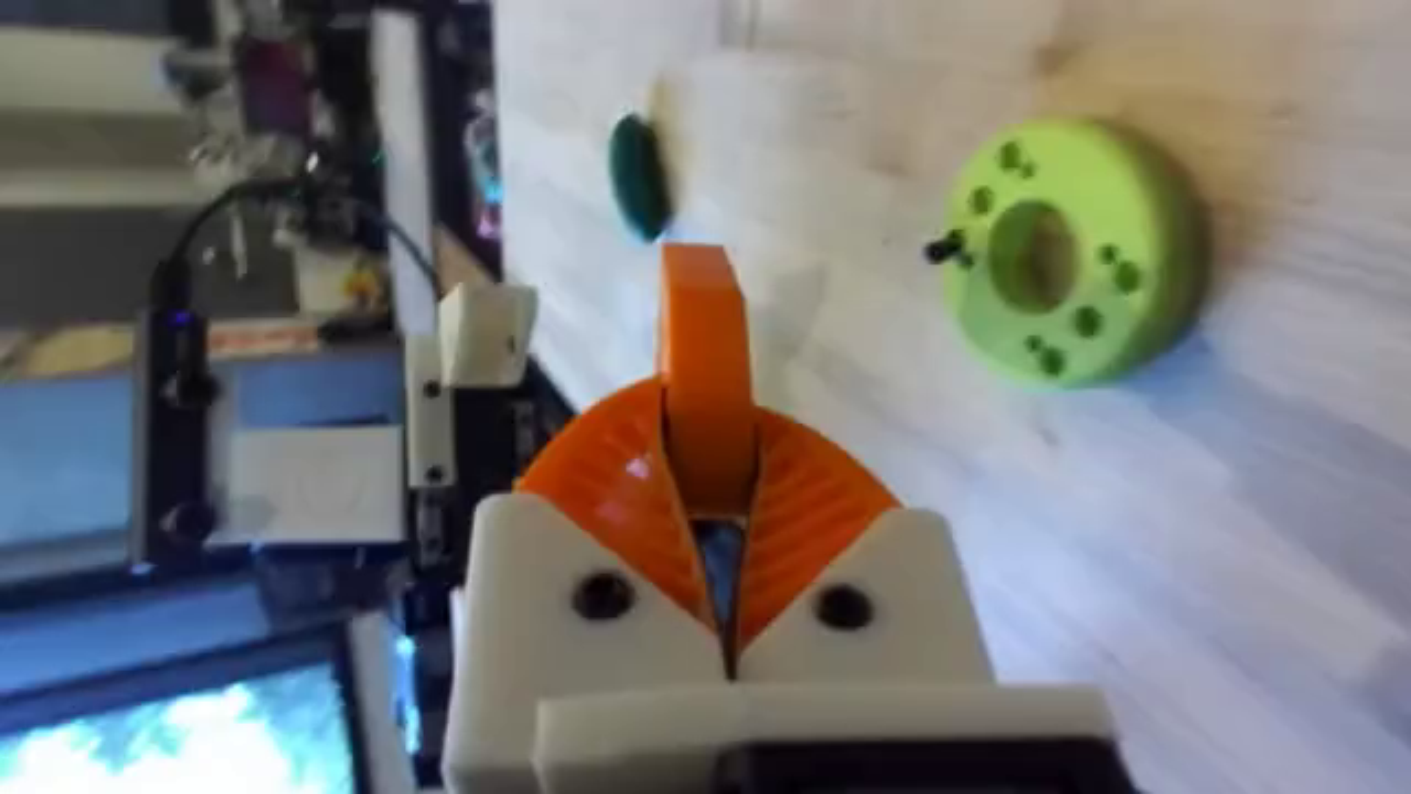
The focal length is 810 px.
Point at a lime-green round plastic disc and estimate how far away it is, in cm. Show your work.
Position in the image: (1070, 177)
Opposite edges: (1073, 122), (1073, 384)
Size in pixels = 384 - 122 = 262 px
True size ≈ 8.0 cm
Distance = focal length × true size / size in pixels = 810 × 8.0 / 262 = 24.7 cm
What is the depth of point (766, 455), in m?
0.18
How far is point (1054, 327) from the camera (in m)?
0.26
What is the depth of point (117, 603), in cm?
317.8
